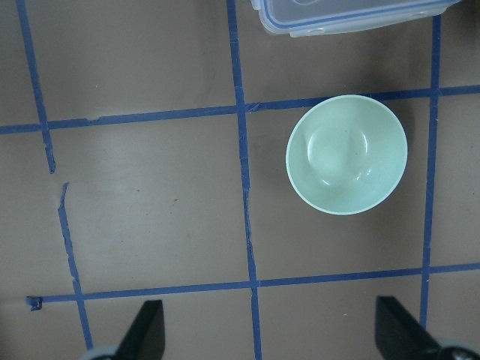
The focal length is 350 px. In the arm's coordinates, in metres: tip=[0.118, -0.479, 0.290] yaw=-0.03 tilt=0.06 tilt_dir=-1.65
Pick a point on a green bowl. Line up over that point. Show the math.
Green bowl: pixel (347, 150)
Going straight down, the gripper lands at: (251, 185)
Offset right in the image ≈ 0.122 m
Offset up in the image ≈ 0.044 m
Image right, in the arm's axes = (cos(yaw), sin(yaw)) = (cos(-0.03), sin(-0.03)) = (1.000, -0.030)
Image up, in the arm's axes = (-sin(yaw), cos(yaw)) = (0.030, 1.000)
Move = offset right * image right + offset up * image up = 0.122 * (1.000, -0.030) + 0.044 * (0.030, 1.000) = (0.123, 0.040) m
New position = tip + move = (0.118, -0.479) + (0.123, 0.040) = (0.241, -0.439) m
Distance to move = sqrt(0.123^2 + 0.040^2) = 0.129 m
Lined up before moving (within 0.02 m)? 0.129 >= 0.02, so no
